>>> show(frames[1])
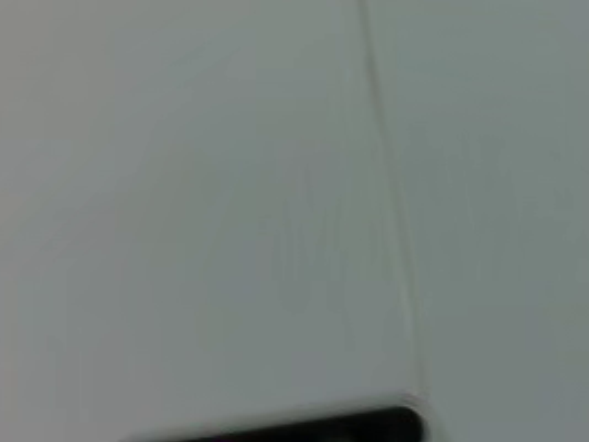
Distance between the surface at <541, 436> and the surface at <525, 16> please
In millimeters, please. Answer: about 249 mm
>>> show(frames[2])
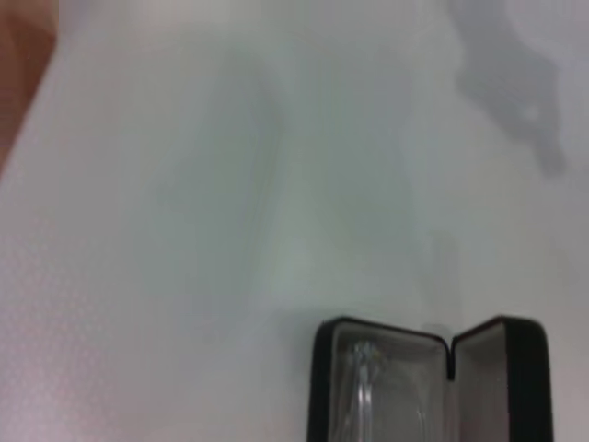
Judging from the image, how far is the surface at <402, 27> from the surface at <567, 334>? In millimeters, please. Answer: about 194 mm
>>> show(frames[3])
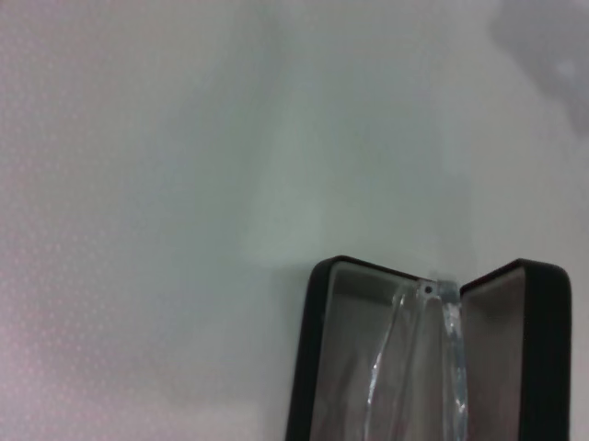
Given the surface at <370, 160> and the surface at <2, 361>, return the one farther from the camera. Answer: the surface at <370, 160>
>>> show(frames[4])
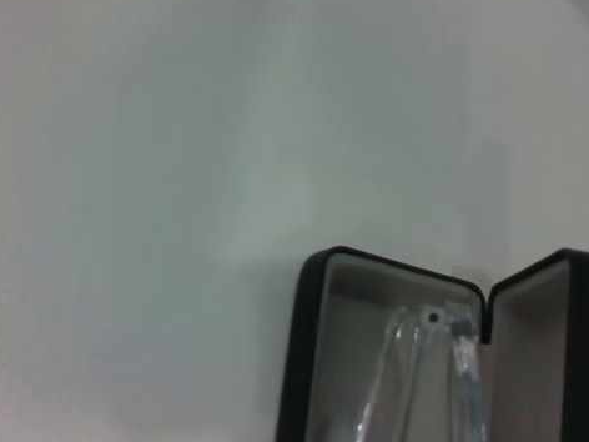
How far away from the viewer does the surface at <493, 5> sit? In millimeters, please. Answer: about 301 mm
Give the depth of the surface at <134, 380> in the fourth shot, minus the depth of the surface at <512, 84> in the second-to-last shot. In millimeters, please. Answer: -86 mm
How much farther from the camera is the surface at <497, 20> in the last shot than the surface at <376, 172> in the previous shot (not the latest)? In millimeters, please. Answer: 52 mm
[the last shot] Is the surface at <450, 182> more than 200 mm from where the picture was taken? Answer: yep
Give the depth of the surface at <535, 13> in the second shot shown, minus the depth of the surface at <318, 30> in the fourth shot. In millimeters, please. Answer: 113 mm
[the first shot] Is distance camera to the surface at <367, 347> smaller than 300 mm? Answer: nope
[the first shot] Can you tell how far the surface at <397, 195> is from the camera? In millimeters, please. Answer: about 792 mm
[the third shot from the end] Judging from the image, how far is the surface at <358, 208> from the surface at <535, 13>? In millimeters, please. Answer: about 211 mm
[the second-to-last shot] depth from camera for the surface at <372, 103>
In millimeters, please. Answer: about 256 mm
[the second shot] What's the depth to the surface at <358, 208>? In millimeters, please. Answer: about 275 mm
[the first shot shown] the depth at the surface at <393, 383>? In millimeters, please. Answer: about 781 mm
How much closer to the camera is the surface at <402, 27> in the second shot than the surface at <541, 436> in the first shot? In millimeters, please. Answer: 453 mm
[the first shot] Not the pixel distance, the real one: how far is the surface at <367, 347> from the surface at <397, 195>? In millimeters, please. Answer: about 92 mm
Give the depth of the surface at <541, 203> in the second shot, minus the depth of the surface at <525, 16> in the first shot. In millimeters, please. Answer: -460 mm
